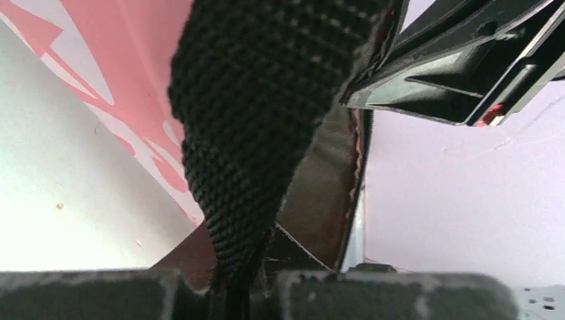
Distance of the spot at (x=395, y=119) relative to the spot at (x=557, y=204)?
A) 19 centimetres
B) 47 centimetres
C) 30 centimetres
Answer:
C) 30 centimetres
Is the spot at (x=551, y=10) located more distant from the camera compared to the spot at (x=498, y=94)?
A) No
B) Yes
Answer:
A) No
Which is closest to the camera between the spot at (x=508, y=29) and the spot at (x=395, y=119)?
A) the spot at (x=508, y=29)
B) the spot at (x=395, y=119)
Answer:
A) the spot at (x=508, y=29)
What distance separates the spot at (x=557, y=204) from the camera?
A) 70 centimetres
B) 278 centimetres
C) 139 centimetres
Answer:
A) 70 centimetres
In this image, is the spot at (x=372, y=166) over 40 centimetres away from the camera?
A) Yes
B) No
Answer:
A) Yes
